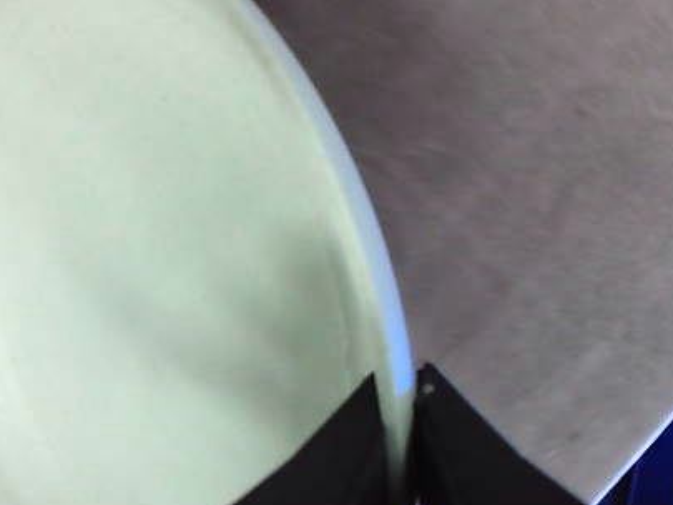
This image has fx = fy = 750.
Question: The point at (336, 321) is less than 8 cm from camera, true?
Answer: No

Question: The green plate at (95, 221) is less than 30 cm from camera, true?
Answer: Yes

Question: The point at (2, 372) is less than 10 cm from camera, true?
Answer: No

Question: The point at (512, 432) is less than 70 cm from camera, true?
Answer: Yes

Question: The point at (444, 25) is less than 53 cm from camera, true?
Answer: Yes

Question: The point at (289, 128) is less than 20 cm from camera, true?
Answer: Yes

